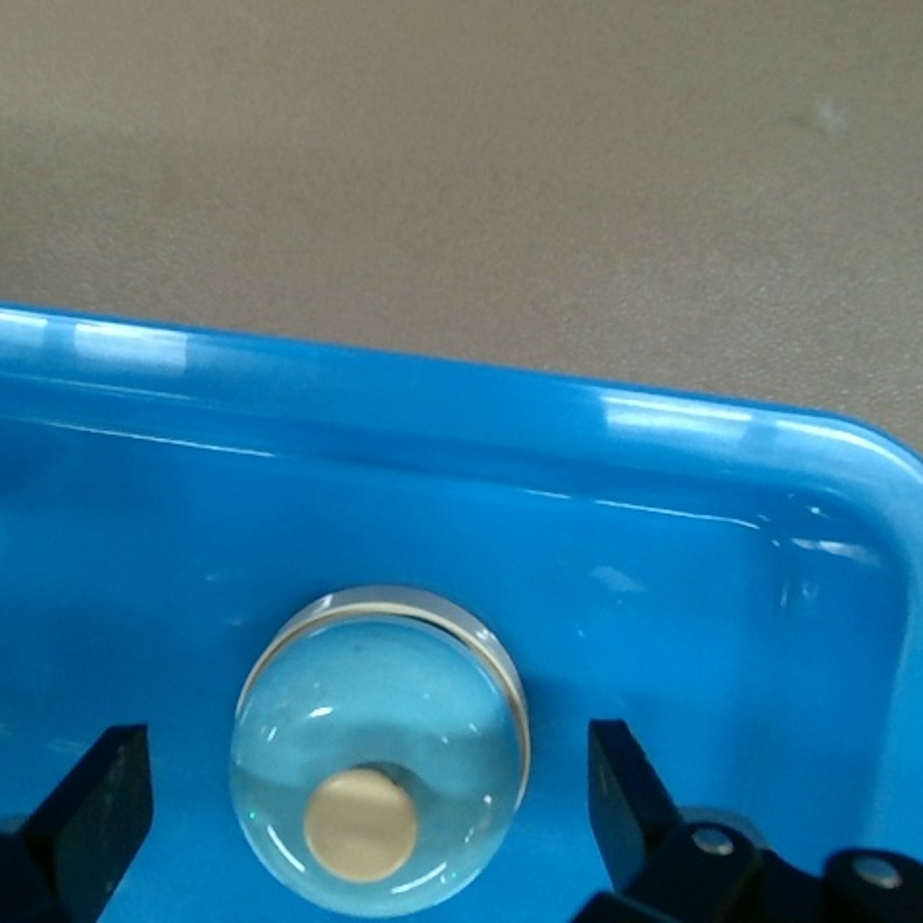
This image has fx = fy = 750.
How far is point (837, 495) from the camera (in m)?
0.129
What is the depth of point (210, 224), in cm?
16.3
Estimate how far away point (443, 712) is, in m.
0.138
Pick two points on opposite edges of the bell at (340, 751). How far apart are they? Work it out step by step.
Actual size ≈ 5.9 cm
Endpoints: (231, 751), (529, 751)
Apparent size = 529 − 231 = 298 px
